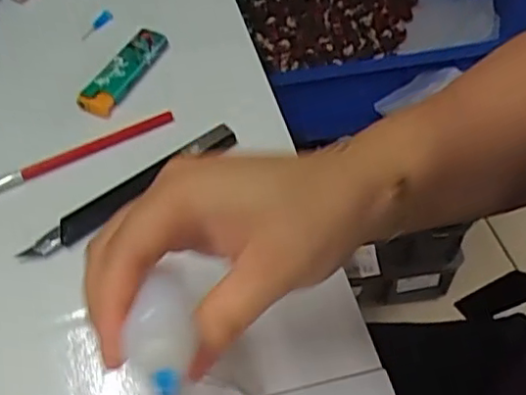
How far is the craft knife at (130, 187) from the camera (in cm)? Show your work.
Edge pixels: (23, 257), (231, 130)
True size parallel to the image plane ≈ 14.4 cm
Apparent size = √((231 − 23)² + (257 − 130)²) = 244 px
Focal length ≈ 630 px
Distance from the camera = focal length × true size / apparent size = 630 × 14.4 / 244 = 37.2 cm
